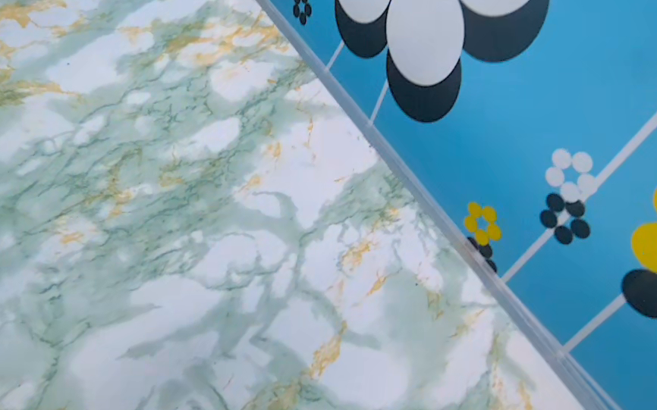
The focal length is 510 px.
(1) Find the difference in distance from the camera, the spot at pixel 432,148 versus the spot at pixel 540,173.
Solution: roughly 7.0 centimetres
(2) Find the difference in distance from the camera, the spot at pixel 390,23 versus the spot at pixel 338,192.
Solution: roughly 7.2 centimetres
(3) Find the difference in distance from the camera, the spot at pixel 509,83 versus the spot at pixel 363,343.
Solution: roughly 6.0 centimetres
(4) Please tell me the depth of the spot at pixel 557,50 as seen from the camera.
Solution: roughly 33.1 centimetres
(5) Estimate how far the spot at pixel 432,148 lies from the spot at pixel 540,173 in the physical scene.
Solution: roughly 9.3 centimetres
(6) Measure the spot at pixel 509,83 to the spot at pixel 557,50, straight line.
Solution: roughly 3.8 centimetres
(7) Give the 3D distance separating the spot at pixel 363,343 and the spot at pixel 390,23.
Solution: roughly 25.5 centimetres
